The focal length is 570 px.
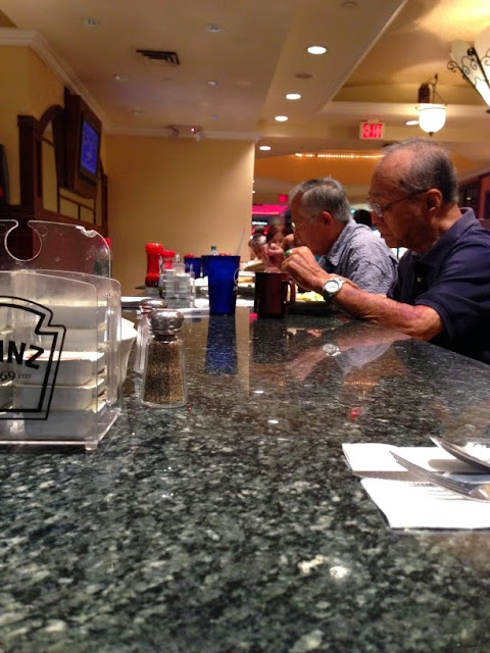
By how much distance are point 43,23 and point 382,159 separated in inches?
124

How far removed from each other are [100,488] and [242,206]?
24.0ft

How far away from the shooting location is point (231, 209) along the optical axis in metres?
7.57

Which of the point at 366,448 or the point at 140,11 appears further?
the point at 140,11

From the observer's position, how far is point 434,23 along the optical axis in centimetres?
489

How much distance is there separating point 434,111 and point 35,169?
3.79m

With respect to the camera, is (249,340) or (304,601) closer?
(304,601)

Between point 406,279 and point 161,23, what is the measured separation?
2.89 m

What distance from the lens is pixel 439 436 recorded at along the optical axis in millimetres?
638

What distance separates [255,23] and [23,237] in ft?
12.5

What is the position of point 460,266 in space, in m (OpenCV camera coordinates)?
(0.65, -0.18, 1.70)

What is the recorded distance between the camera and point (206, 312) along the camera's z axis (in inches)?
75.1

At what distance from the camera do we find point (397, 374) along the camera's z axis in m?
0.97

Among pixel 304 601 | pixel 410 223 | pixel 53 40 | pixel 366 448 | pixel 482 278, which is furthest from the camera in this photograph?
pixel 53 40

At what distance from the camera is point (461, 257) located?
1726mm

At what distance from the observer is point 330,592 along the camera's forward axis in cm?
33

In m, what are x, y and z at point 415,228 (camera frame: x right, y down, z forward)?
(0.61, -0.35, 2.02)

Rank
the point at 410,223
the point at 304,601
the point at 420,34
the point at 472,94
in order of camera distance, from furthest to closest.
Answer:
the point at 472,94, the point at 420,34, the point at 410,223, the point at 304,601

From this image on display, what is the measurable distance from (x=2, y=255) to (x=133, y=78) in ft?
16.6

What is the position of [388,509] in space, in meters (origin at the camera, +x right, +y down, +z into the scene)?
(0.11, 0.14, 0.43)

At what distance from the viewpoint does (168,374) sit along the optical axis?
0.74m

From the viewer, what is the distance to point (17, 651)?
0.88 ft

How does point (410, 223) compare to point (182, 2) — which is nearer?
point (410, 223)
